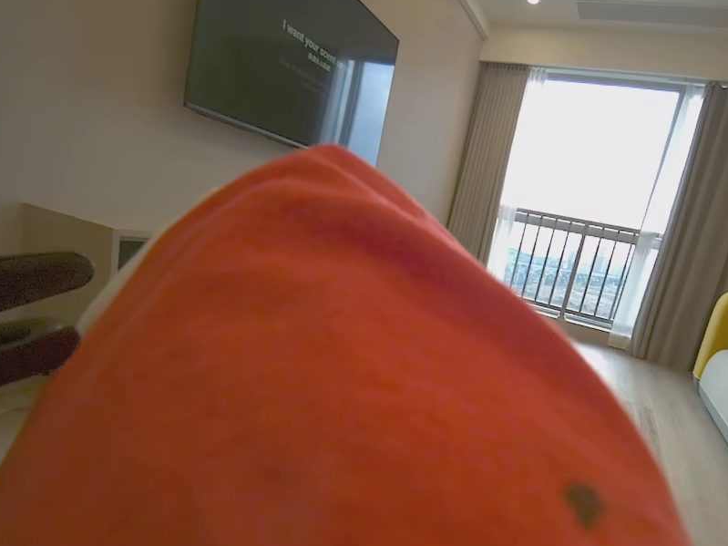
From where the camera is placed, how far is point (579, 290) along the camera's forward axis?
3.356m

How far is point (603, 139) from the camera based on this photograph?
3196mm

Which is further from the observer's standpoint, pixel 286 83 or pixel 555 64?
pixel 555 64

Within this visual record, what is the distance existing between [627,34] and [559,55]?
0.457 metres

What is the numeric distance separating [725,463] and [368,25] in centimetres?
234.4

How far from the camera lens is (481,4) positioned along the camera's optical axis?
10.519ft

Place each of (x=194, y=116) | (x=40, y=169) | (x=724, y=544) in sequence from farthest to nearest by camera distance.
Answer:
1. (x=194, y=116)
2. (x=40, y=169)
3. (x=724, y=544)

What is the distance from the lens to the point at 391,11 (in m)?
2.379

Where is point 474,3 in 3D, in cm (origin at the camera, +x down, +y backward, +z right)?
(-188.1, -312.2, 76.8)

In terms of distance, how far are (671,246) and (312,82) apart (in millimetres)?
2620

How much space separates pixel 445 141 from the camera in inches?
129.39

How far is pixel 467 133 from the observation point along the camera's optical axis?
3524mm

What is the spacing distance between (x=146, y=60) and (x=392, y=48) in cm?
128.1

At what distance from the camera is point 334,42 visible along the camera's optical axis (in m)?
1.949

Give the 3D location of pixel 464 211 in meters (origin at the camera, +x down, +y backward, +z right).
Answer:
(-0.489, -3.549, 0.799)

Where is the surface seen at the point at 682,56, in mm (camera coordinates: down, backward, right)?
(-1443, -2766, 2107)

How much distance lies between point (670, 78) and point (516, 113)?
3.460 feet

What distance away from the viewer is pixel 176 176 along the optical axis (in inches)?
63.46

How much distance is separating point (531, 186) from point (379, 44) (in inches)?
71.60

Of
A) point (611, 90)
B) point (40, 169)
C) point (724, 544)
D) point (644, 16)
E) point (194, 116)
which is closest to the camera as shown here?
point (724, 544)

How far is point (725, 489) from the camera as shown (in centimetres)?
128.4

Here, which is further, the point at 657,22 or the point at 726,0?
the point at 657,22

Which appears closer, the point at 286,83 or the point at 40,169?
the point at 40,169
